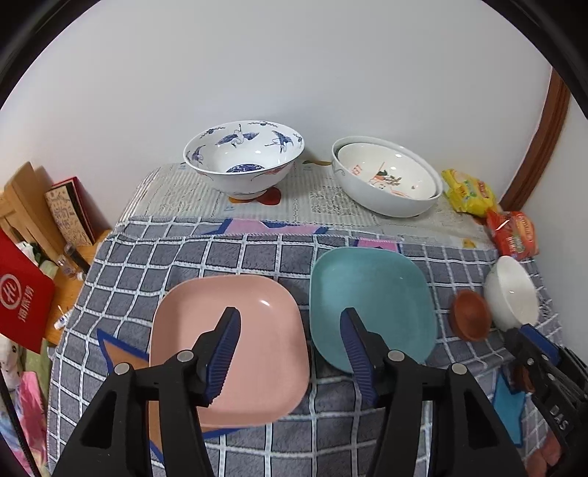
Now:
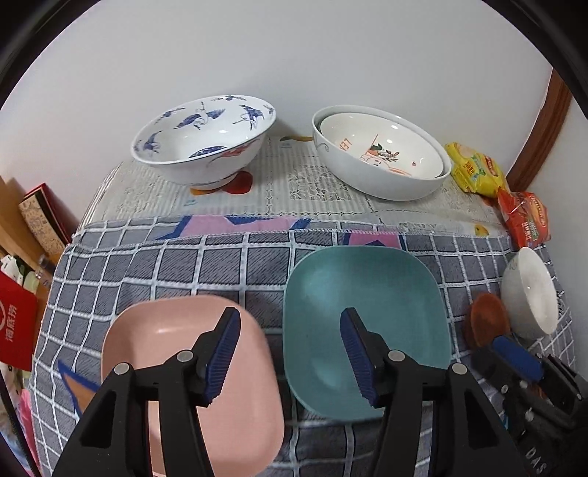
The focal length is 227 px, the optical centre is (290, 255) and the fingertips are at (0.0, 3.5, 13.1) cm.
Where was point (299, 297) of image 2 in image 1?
[320, 285]
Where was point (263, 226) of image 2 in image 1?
[292, 230]
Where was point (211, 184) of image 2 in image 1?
[249, 195]
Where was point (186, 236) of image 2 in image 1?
[229, 233]
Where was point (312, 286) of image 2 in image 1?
[330, 277]
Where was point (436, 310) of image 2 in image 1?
[425, 303]
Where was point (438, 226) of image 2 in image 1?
[430, 239]
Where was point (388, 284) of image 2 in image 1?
[388, 281]
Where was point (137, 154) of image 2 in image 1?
[189, 162]
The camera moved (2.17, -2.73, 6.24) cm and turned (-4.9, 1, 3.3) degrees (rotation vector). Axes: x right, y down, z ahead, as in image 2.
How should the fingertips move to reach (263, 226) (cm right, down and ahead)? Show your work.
In image 1: (292, 230)
Lens distortion: small
Corrected for the turn = (292, 230) rotated by (4.9, -1, -3.3) degrees = (286, 210)
Parallax in x = 286 - 263 = 23 px
Pixels from centre = 286 - 290 = -4 px
Depth = (focal length × move right - pixels from centre × move ahead) / parallax = (227 × 2.17 - (-4) × 6.24) / 23 = (492.59 - (-24.96)) / 23 = 517.55 / 23 = 22.5 cm
Right of the camera = (x - centre x) × depth / focal length = (263 - 290) × 22.5 / 227 = -2.7 cm
Down from the camera = (y - centre y) × depth / focal length = (226 - 255) × 22.5 / 227 = -2.9 cm
Offset = (right, down, depth) - fingertips = (-2.7, -2.9, 22.5) - (0.0, 3.5, 13.1) = (-2.7, -6.4, 9.4) cm
Between the fingers? no
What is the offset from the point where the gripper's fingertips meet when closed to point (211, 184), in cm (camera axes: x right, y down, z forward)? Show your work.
In image 1: (249, 195)
Lens distortion: too large to triangulate
Depth by eye ≈ 25.6 cm
Right of the camera ≈ -9.6 cm
Down from the camera ≈ -8.7 cm
Offset = (right, down, depth) - fingertips = (-9.6, -8.7, 25.6) - (0.0, 3.5, 13.1) = (-9.6, -12.2, 12.5) cm
Between the fingers? no
